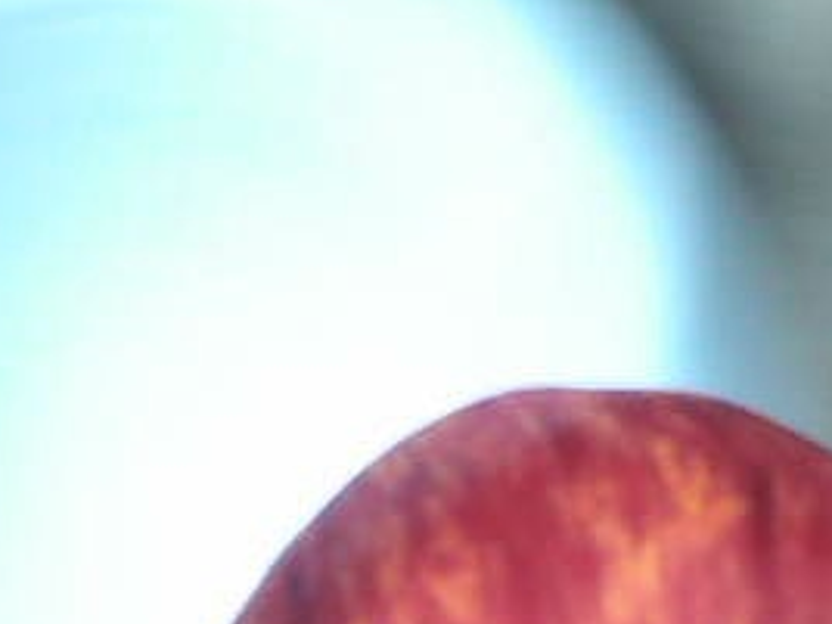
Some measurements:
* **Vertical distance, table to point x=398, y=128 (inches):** 0.0
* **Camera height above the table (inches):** 7.8
